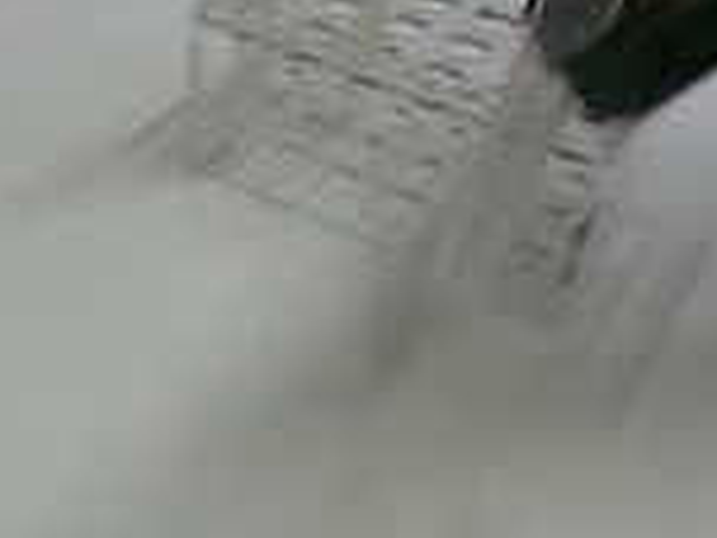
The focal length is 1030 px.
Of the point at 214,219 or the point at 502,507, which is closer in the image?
the point at 502,507

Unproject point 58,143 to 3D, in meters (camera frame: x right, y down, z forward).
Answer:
(-0.123, -0.051, 0.408)

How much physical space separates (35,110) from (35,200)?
0.207 feet

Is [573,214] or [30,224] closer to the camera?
[573,214]

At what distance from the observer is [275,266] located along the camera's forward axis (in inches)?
14.51

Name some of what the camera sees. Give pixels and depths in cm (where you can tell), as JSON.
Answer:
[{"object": "clear rack", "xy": [337, 101]}, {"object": "held tube", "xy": [549, 92], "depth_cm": 24.2}]

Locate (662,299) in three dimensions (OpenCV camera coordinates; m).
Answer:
(0.107, 0.011, 0.383)

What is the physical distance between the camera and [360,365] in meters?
0.338

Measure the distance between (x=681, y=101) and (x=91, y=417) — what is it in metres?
0.317

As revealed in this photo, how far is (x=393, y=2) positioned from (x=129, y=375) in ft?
0.556

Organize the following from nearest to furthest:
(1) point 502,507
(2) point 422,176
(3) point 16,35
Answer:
(1) point 502,507
(2) point 422,176
(3) point 16,35

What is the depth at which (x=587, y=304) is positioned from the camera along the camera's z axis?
1.233 feet

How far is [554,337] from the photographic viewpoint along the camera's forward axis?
0.361m

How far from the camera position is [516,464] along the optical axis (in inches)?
12.42

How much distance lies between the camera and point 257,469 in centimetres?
30.0

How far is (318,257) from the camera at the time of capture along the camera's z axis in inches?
14.80

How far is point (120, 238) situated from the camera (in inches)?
14.54

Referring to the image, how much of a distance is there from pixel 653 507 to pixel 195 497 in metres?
0.133
